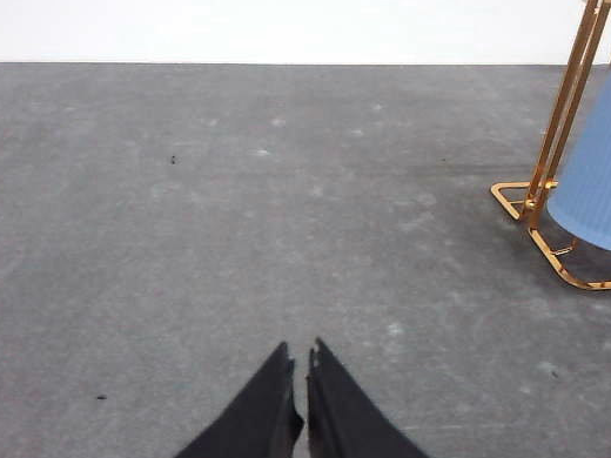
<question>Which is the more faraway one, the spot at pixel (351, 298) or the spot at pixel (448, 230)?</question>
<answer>the spot at pixel (448, 230)</answer>
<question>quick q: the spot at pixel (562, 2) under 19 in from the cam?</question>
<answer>no</answer>
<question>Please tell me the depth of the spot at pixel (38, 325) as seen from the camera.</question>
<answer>about 11.2 in</answer>
